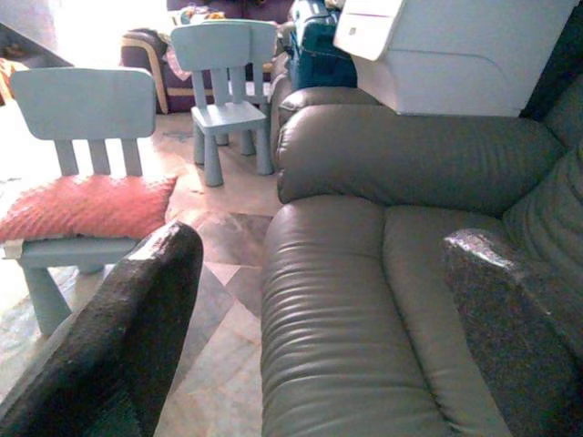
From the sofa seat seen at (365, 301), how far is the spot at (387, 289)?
2.3 inches
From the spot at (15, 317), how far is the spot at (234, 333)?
26.7 inches
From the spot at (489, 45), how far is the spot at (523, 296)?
35.9 inches
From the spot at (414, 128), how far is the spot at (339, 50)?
16.6 inches
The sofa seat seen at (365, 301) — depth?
23.8 inches
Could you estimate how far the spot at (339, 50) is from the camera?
43.6 inches
